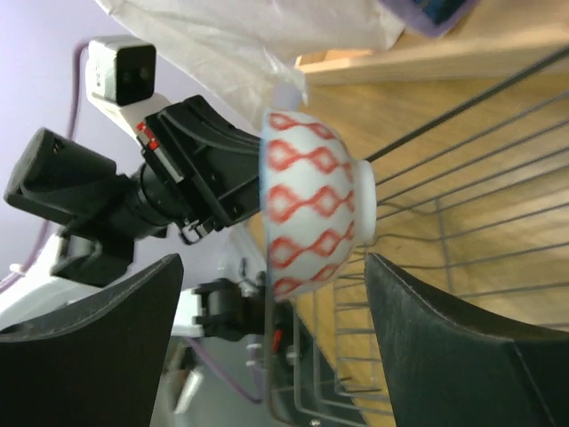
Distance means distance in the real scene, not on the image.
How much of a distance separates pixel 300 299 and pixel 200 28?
1.351 feet

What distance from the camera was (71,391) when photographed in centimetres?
7.3

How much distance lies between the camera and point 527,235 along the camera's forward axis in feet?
1.022

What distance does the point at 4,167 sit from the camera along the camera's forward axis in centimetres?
59.1

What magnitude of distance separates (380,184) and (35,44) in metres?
0.572

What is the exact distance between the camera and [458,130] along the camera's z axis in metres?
0.391

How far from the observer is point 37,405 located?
0.065m

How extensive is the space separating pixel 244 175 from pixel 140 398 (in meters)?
0.179

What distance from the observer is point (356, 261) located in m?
0.482

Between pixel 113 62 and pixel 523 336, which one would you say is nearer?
pixel 523 336

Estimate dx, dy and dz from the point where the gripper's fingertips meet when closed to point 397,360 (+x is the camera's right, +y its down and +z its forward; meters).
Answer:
(0.040, 0.024, -0.044)

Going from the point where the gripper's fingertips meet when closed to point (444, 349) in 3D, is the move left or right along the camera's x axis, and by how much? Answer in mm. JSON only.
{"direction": "right", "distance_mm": 39}

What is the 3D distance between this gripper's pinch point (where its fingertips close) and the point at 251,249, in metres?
0.607

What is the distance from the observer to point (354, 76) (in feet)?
1.742

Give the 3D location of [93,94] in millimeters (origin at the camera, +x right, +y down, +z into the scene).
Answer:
(-137, -85, 245)

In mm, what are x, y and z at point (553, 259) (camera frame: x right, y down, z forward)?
(225, 37, 291)

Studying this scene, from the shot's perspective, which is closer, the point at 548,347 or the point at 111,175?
the point at 548,347

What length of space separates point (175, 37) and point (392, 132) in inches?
11.54

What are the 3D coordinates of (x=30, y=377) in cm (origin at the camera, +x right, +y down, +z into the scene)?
(-4.6, 2.9, 6.1)

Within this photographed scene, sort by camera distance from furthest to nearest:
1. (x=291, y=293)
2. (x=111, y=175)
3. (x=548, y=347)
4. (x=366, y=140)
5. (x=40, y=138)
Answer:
(x=366, y=140) > (x=111, y=175) > (x=40, y=138) > (x=291, y=293) > (x=548, y=347)

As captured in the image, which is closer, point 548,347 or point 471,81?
point 548,347

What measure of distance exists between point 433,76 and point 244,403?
0.621 metres

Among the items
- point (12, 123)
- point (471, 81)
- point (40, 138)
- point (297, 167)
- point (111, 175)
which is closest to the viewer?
point (297, 167)

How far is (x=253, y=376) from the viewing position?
25.22 inches

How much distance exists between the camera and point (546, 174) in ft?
1.011

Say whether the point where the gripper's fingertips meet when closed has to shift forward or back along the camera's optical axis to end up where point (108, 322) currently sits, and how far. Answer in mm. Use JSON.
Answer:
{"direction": "back", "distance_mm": 62}

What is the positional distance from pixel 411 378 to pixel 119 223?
0.928 ft
